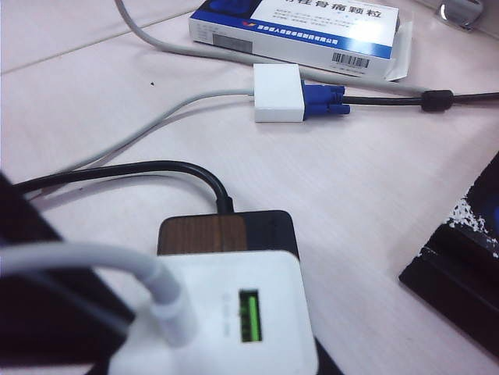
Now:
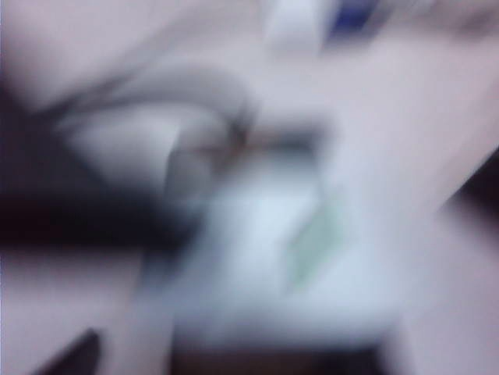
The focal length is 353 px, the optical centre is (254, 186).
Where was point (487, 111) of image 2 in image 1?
[422, 203]
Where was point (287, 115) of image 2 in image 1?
[253, 207]
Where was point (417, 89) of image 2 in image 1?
[363, 184]
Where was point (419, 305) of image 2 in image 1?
out of view
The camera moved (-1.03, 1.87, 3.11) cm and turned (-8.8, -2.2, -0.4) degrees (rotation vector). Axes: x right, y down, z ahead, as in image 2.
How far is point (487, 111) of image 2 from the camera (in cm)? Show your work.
In image 1: (422, 203)
Lens distortion: small
Without the rotation = (422, 203) rotated by (8.8, 2.2, 0.4) degrees = (440, 150)
Shift in x = 440 - 487 = -47 px
Pixels from centre = 440 - 254 = 186 px
Depth = (focal length · move right - pixels from centre · move ahead) / shift = (353 · (-1.03) - 186 · 3.11) / (-47) = (-363.59 - 578.46) / (-47) = -942.05 / (-47) = 20.0 cm
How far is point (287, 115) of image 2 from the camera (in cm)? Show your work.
In image 1: (253, 207)
Lens distortion: small
Without the rotation = (253, 207) rotated by (8.8, 2.2, 0.4) degrees = (267, 153)
Shift in y = 153 - 115 = 38 px
Pixels from centre = 153 - 186 = -33 px
Depth = (focal length · move down - pixels from centre · move ahead) / shift = (353 · 1.87 - (-33) · 3.11) / 38 = (660.11 - (-102.63)) / 38 = 762.74 / 38 = 20.1 cm
